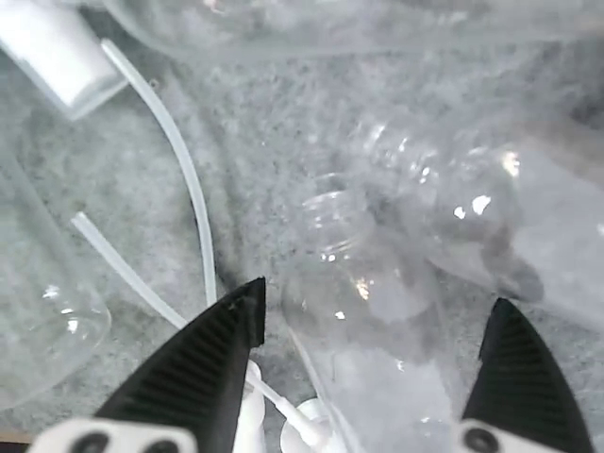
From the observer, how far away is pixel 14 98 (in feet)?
0.371

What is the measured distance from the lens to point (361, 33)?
0.107 metres

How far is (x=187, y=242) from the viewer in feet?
0.428

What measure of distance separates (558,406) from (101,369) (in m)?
0.143

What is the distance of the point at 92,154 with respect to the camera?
11.9 centimetres

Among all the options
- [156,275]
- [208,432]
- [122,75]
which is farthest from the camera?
[156,275]

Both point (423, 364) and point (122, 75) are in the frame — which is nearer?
point (122, 75)

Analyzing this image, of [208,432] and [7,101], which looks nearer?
[208,432]

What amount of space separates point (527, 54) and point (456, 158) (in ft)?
0.099

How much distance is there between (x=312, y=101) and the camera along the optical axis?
0.113 m

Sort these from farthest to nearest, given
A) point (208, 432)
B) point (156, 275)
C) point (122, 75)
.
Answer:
point (156, 275) > point (122, 75) > point (208, 432)

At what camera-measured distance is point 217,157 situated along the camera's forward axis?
0.392 feet

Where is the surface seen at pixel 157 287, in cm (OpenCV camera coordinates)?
(-5.0, 1.9, 13.7)

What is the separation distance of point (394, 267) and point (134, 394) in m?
0.080

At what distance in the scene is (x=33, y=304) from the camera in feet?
0.460

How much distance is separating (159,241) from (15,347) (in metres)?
0.070

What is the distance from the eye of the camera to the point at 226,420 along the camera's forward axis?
9.2 centimetres

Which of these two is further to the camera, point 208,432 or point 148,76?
point 148,76

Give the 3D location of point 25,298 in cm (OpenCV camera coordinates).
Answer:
(-9.3, 2.3, 13.9)

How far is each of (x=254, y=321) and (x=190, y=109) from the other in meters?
0.060

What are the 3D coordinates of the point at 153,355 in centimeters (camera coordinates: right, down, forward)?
(-3.5, 2.9, 9.5)

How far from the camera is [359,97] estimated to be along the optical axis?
0.113 m

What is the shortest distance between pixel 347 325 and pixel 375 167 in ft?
0.175
